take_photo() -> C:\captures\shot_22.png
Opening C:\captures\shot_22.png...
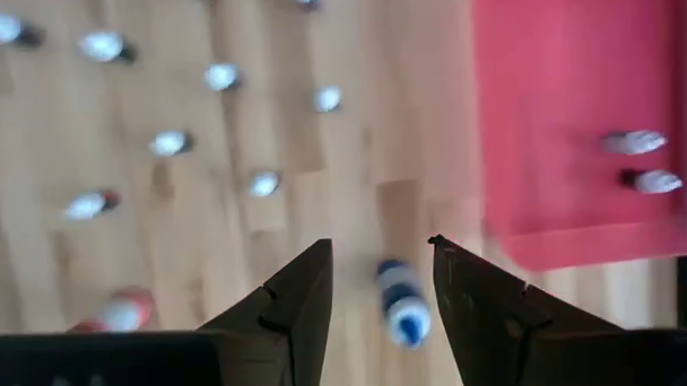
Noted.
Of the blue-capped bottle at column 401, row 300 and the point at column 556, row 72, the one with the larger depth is the point at column 556, row 72.
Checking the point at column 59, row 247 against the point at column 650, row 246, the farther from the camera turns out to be the point at column 59, row 247.
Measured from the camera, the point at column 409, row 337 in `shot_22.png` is 25 cm away.
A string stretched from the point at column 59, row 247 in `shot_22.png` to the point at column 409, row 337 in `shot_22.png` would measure 33 cm.
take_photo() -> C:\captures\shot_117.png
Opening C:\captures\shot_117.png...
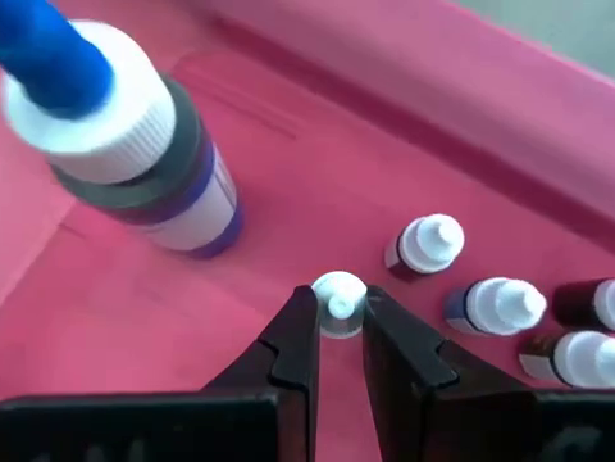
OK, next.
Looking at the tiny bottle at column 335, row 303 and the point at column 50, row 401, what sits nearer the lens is the point at column 50, row 401.
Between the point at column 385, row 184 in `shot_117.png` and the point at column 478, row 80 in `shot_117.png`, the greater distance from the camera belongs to the point at column 385, row 184 in `shot_117.png`.
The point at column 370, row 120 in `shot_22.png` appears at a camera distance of 33 cm.
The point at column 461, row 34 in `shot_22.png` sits 32 cm from the camera.
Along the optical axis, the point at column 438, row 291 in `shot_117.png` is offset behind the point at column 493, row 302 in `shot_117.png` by 4 cm.
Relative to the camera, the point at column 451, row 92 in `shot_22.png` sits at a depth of 32 cm.
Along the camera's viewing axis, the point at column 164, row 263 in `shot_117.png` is 16 cm out.
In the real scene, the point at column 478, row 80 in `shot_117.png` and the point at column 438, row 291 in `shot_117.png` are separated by 8 cm, point to point.
